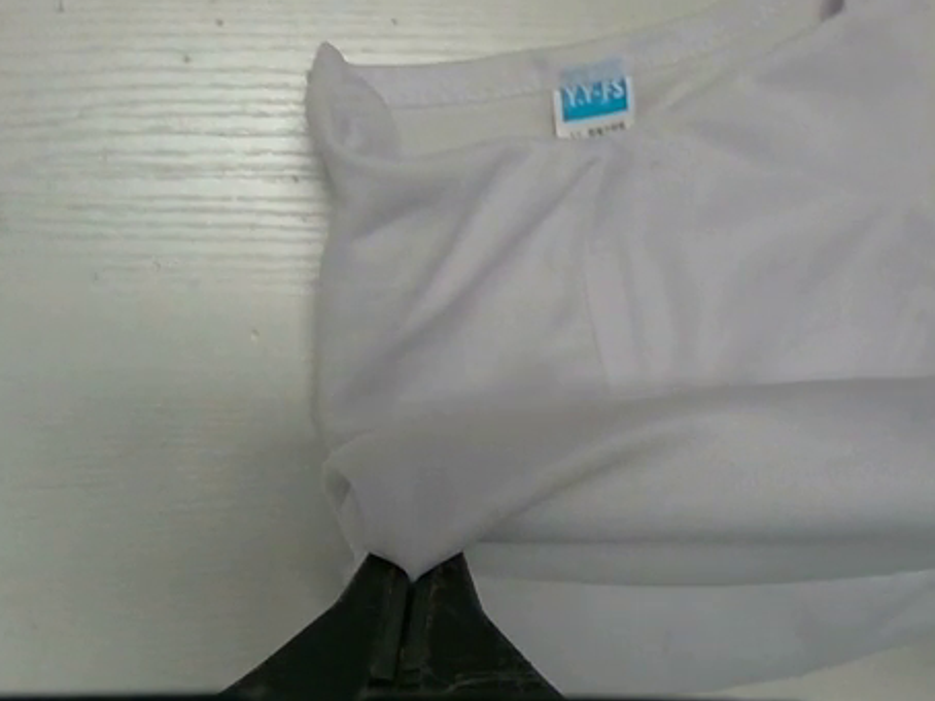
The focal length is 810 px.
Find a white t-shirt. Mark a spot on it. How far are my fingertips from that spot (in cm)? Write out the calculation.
Where the fingertips would meet: pixel (420, 560), depth ≈ 14.9 cm
White t-shirt: pixel (633, 363), depth ≈ 26.6 cm
Ahead = object depth − fingertip depth = 26.6 − 14.9 = 11.7 cm
Right of the fingertips ≈ 6.6 cm
Down from the fingertips ≈ -5.1 cm
Total distance = √(ahead² + right² + down²) = √(11.7² + 6.6² + (-5.1)²) = 14.4 cm
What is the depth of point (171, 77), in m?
0.229
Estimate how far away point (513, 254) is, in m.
0.252
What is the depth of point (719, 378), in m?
0.272
